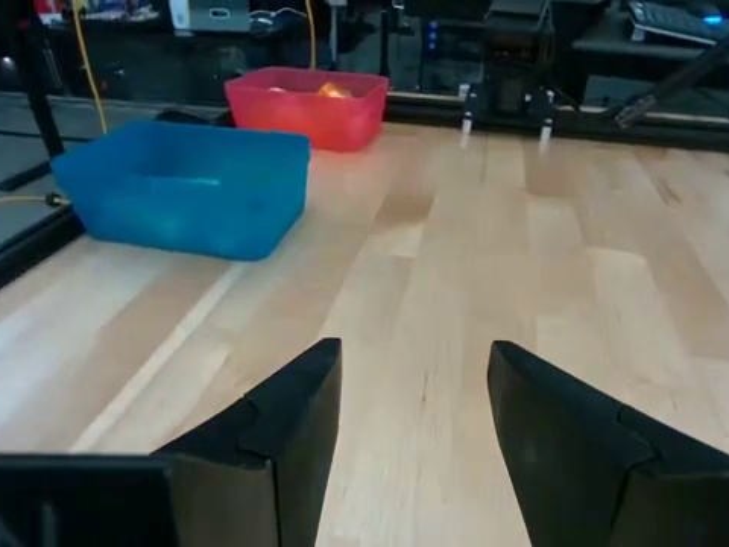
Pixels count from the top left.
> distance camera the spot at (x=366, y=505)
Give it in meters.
0.226 meters or so.
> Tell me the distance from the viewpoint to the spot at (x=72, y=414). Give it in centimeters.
Looks like 26.9 centimeters.
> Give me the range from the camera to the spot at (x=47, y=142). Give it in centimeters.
291.4 centimeters.
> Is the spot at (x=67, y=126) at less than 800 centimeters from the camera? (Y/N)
Y.
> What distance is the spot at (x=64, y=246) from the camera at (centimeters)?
It's 41.9 centimeters away.
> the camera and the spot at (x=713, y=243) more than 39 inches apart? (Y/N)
N.
